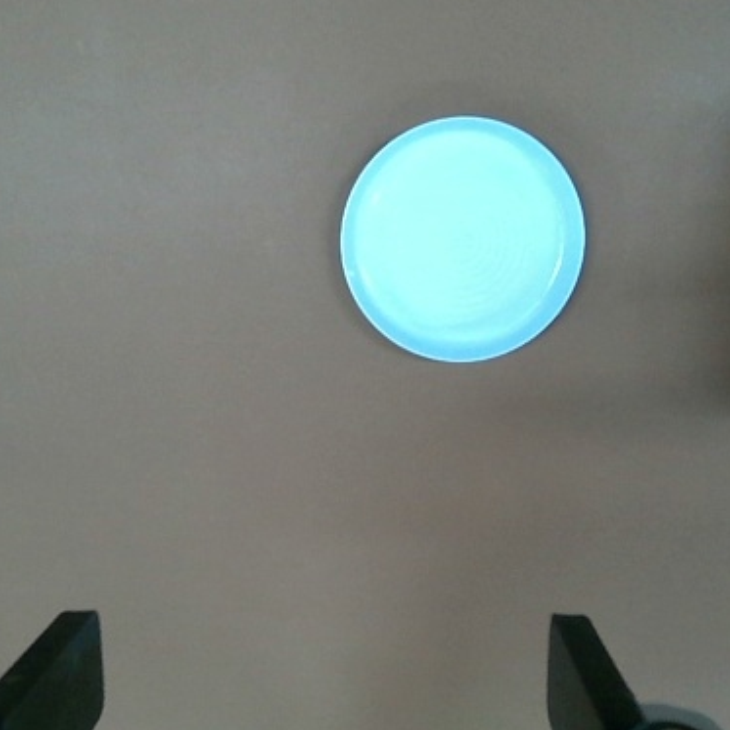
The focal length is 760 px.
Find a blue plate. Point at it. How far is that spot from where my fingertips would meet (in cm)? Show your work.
Where the fingertips would meet: pixel (324, 657), depth ≈ 16.4 cm
Blue plate: pixel (464, 214), depth ≈ 58.4 cm
Ahead = object depth − fingertip depth = 58.4 − 16.4 = 42.0 cm
Right of the fingertips ≈ 8.2 cm
Down from the fingertips ≈ -18.2 cm
Distance = √(ahead² + right² + down²) = √(42.0² + 8.2² + (-18.2)²) = 46.5 cm
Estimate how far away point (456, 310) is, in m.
0.601
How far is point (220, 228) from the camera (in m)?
0.603
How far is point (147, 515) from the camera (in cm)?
65.9
